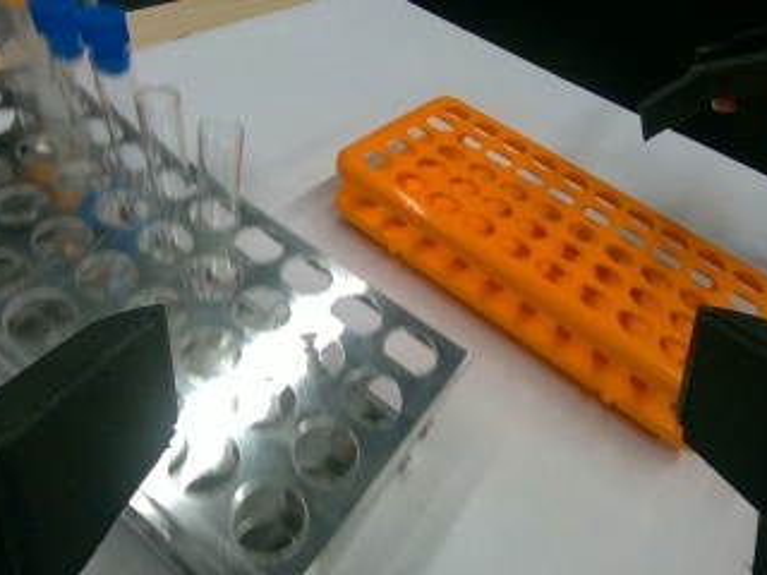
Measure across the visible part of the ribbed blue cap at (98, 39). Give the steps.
Physical span: about 1.5 cm
Edges: (82, 39), (128, 39)
Span in pixels = 128 - 82 = 46 px
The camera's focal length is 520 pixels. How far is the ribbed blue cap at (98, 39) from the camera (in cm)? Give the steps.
Depth = focal length * physical span / span in pixels = 520 * 1.5 / 46 = 17.0 cm
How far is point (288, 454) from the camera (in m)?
0.145
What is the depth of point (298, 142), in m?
0.370
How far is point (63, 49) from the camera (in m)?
0.190
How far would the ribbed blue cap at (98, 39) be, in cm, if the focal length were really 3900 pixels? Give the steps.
Depth = focal length * physical span / span in pixels = 3900 * 1.5 / 46 = 127.2 cm
